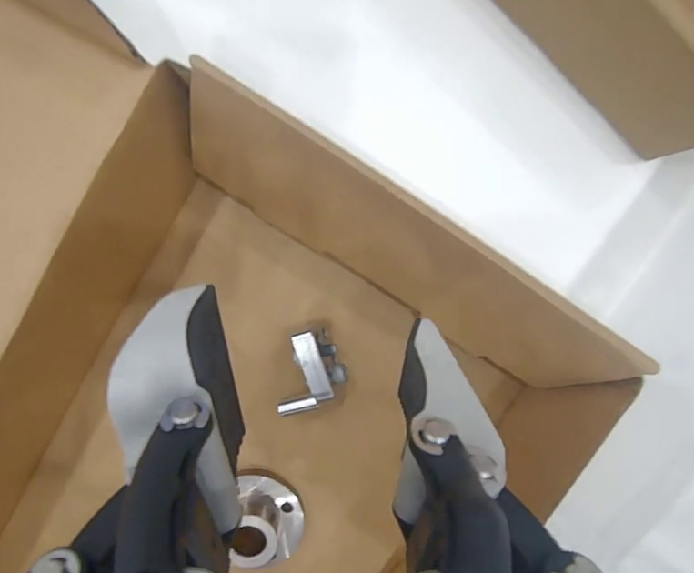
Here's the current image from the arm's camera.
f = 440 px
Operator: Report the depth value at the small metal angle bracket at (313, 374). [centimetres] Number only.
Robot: 21.6
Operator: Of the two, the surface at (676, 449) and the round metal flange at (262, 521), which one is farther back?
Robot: surface at (676, 449)
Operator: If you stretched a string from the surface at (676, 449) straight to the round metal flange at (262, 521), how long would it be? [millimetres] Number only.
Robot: 238
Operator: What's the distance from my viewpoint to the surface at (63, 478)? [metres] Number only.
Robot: 0.206
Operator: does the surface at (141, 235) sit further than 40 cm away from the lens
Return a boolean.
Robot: False
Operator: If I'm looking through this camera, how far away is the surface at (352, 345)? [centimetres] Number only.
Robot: 22.7
